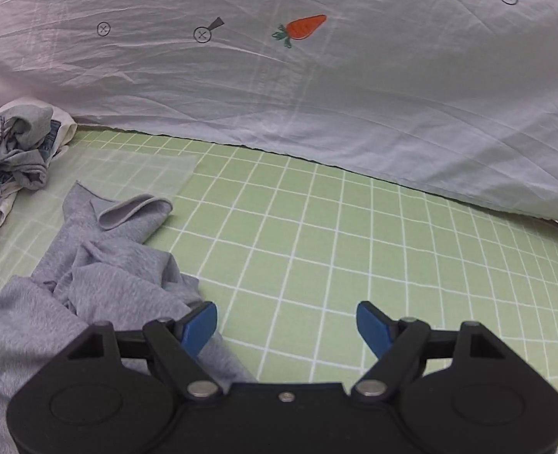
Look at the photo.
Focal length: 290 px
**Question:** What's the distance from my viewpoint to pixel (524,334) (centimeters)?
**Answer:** Roughly 21.0cm from the viewpoint.

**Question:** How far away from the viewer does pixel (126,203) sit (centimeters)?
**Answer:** Around 26.3cm.

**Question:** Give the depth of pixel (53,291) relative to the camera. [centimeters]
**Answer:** Looks like 20.3cm.

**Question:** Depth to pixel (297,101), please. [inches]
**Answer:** Roughly 14.9in from the viewpoint.

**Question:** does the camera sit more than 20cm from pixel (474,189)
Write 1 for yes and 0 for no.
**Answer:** 1

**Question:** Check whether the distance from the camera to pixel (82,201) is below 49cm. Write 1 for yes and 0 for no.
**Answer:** 1

